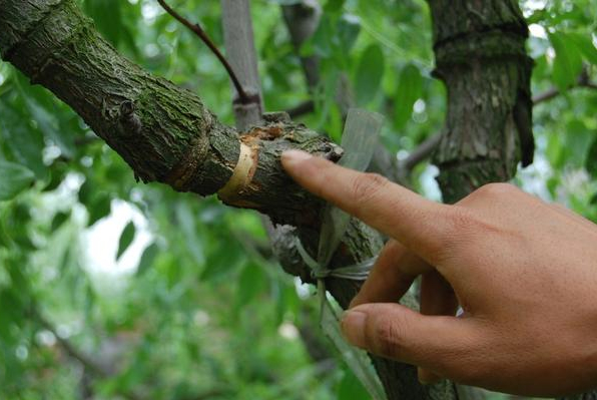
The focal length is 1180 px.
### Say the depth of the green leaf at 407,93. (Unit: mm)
1002 mm, roughly.

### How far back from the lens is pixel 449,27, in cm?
Somewhere near 85.4 cm.

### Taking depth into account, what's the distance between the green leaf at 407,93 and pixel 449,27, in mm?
Roughly 153 mm in a straight line.

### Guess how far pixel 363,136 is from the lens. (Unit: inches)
It's 25.5 in away.

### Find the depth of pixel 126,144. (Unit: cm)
That's 60.2 cm.

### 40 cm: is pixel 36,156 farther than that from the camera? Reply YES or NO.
YES

